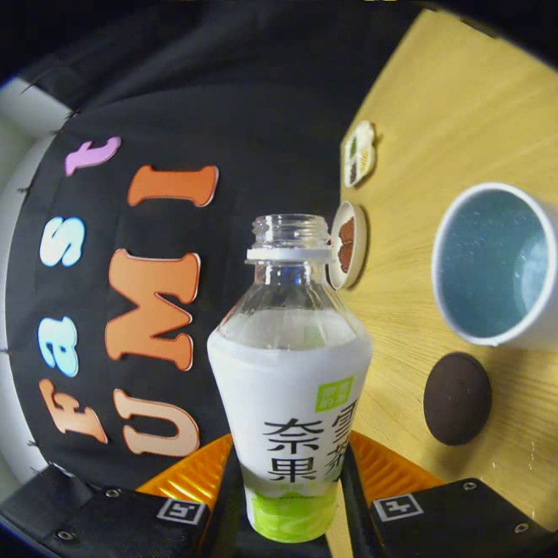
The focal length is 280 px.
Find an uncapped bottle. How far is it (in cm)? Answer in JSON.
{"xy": [290, 372], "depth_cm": 7.7}
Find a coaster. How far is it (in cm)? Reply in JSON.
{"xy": [457, 398], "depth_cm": 18.3}
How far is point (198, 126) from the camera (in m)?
0.643
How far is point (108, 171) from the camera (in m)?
0.633
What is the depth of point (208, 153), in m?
0.651
